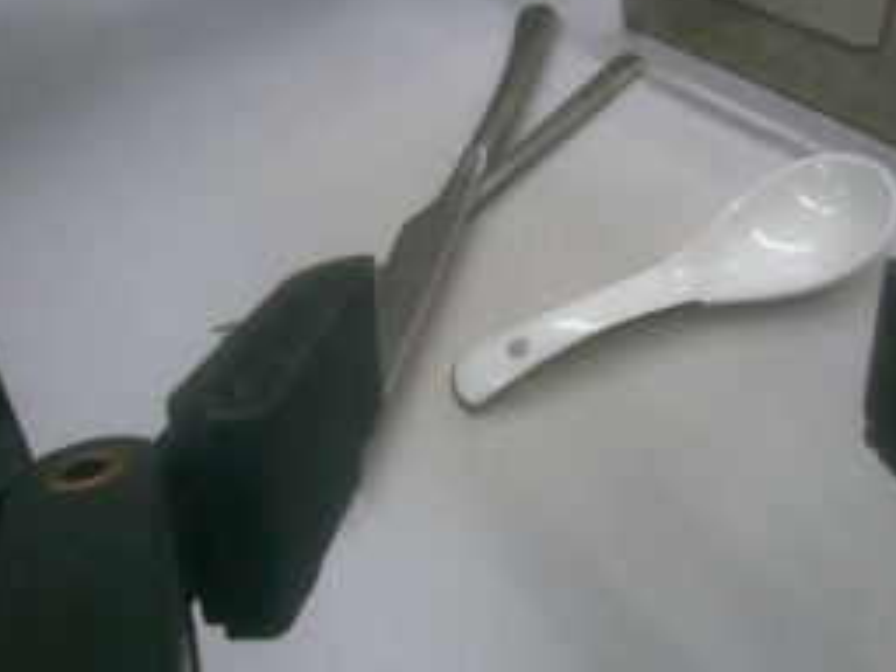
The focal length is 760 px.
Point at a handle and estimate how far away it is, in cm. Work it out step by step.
Position in the image: (498, 365)
Opposite edges: (455, 387), (680, 274)
Apparent size = √((680 - 455)² + (387 - 274)²) = 252 px
True size ≈ 7.1 cm
Depth = focal length · true size / apparent size = 760 · 7.1 / 252 = 21.4 cm
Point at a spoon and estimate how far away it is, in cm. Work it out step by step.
Position in the image: (806, 225)
Opposite edges: (464, 397), (893, 183)
Apparent size = √((893 - 464)² + (397 - 183)²) = 479 px
True size ≈ 13.5 cm
Depth = focal length · true size / apparent size = 760 · 13.5 / 479 = 21.4 cm
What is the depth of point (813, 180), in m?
0.230
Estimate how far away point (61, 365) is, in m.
0.230
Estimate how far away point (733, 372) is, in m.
0.205
